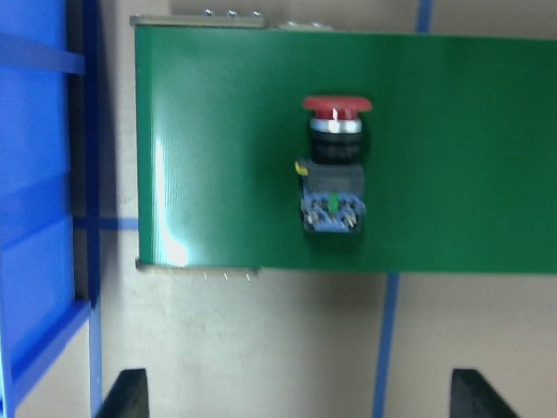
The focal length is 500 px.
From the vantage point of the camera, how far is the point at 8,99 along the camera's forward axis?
0.877 ft

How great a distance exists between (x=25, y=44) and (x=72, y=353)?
0.256m

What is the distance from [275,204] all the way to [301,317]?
0.133 metres

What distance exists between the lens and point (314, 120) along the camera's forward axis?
0.985ft

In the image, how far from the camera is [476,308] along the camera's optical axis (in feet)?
1.353

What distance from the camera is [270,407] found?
42.7cm

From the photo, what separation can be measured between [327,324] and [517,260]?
0.509 feet

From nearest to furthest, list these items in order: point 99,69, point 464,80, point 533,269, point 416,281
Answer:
point 464,80 < point 533,269 < point 99,69 < point 416,281

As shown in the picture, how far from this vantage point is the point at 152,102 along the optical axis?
0.979ft

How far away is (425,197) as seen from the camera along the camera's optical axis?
31.7 centimetres

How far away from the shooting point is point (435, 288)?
1.337 feet

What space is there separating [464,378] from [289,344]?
0.941 feet

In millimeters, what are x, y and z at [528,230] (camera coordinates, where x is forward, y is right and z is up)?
(324, 161, -14)

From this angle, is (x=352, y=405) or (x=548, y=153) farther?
(x=352, y=405)

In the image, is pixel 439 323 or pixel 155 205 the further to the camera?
pixel 439 323

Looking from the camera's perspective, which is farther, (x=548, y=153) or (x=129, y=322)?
(x=129, y=322)

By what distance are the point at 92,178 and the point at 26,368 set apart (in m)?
0.145

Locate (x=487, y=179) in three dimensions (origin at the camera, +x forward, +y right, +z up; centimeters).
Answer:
(31.6, 13.2, 1.9)

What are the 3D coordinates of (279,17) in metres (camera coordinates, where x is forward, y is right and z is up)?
(0.355, 0.000, 0.138)

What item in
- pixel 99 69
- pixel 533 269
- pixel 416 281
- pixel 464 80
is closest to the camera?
pixel 464 80

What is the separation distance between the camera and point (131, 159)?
37.5 centimetres

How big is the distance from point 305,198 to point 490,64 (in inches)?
5.38

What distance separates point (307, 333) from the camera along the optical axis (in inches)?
16.24
